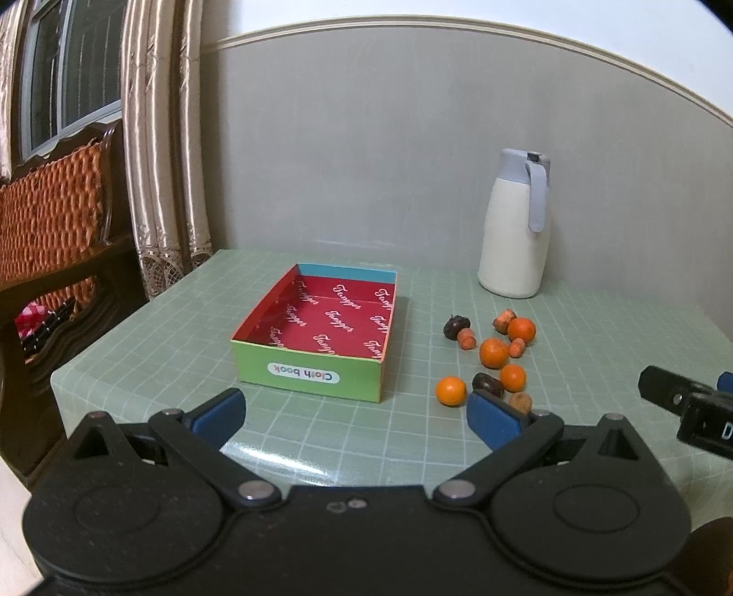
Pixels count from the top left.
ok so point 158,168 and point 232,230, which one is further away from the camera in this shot point 232,230
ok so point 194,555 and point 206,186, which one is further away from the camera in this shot point 206,186
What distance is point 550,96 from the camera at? approx. 52.2 cm
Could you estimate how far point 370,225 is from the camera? approx. 74.0 cm
